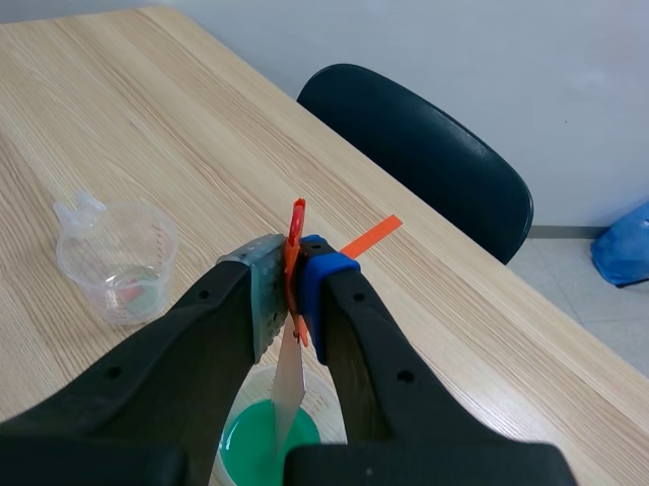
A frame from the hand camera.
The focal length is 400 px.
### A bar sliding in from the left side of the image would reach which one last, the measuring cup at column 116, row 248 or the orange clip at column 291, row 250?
the orange clip

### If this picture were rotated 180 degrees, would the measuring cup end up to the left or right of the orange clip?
right

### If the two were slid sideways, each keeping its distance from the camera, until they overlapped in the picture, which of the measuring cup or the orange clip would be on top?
the orange clip

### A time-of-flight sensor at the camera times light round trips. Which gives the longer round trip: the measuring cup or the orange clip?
the measuring cup

